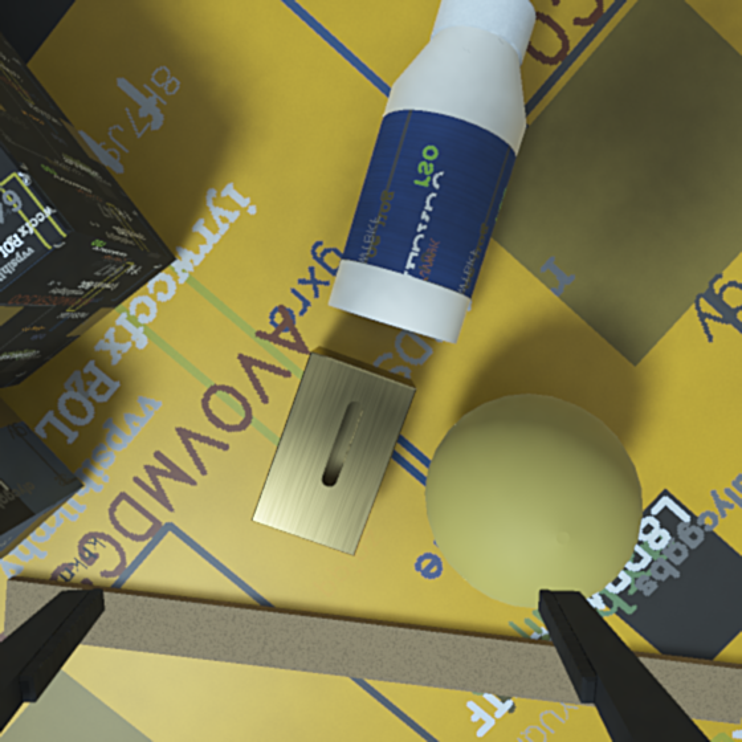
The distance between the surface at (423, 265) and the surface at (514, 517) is 0.075m.
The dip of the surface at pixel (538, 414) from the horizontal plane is 64°.
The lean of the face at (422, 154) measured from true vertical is 72°.
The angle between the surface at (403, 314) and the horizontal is 4°.
